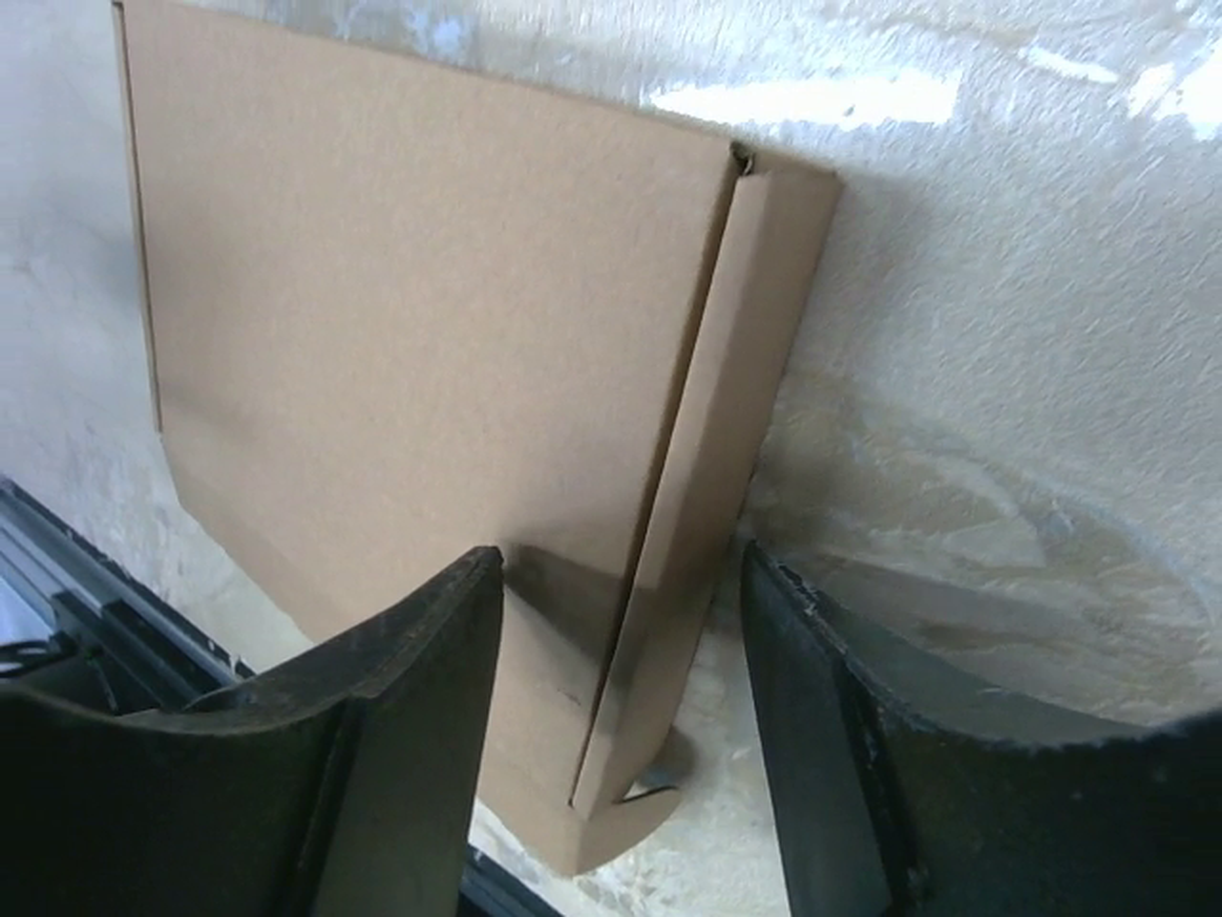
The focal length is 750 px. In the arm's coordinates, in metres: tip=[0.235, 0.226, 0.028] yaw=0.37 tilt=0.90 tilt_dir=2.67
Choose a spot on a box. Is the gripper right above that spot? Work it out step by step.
Box: at (464, 310)
Where the gripper would land: (619, 560)
Offset right in the image ≈ -0.025 m
Offset up in the image ≈ 0.048 m
Image right, in the arm's axes = (cos(yaw), sin(yaw)) = (cos(0.37), sin(0.37)) = (0.932, 0.362)
Image up, in the arm's axes = (-sin(yaw), cos(yaw)) = (-0.362, 0.932)
Move = offset right × image right + offset up × image up = -0.025 × (0.932, 0.362) + 0.048 × (-0.362, 0.932) = (-0.041, 0.036) m
Goal = tip + move = (0.235, 0.226) + (-0.041, 0.036) = (0.194, 0.262) m
Length of the move = √((-0.041)² + 0.036²) = 0.055 m
Lined up (within 0.02 m)? 0.055 ≥ 0.02, so no
